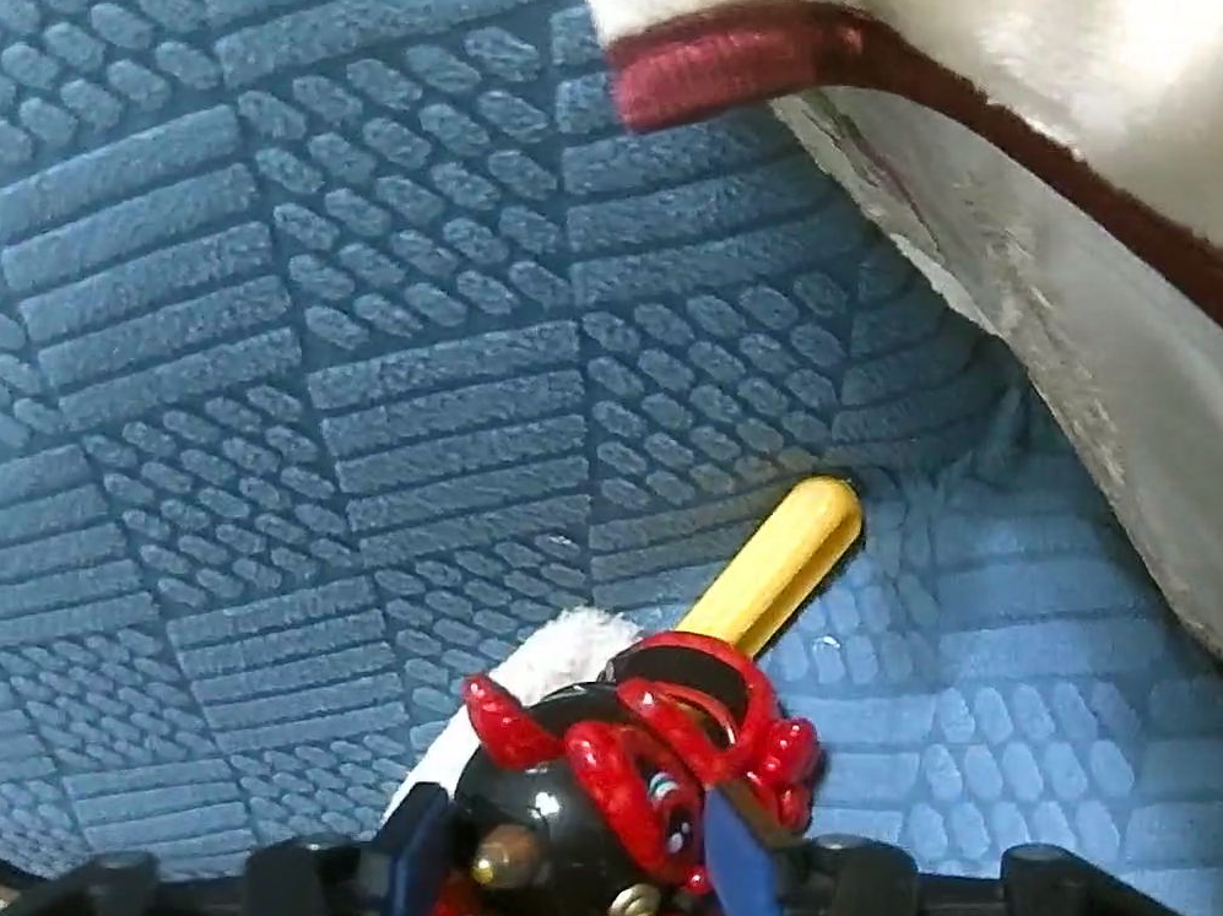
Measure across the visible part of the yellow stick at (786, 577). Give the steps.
Actual size ≈ 2.1 cm
Edges: (745, 542), (810, 597)
Size in the image = sqrt((810 - 745)^2 + (597 - 542)^2) = 85 px
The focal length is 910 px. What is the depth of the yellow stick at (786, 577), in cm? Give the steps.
Distance from the camera = focal length * actual size / size in the image = 910 * 2.1 / 85 = 22.5 cm
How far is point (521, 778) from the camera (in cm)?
14.1
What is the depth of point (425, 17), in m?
0.132
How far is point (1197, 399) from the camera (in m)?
0.085
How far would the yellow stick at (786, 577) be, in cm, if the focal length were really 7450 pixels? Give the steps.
Distance from the camera = focal length * actual size / size in the image = 7450 * 2.1 / 85 = 184.1 cm
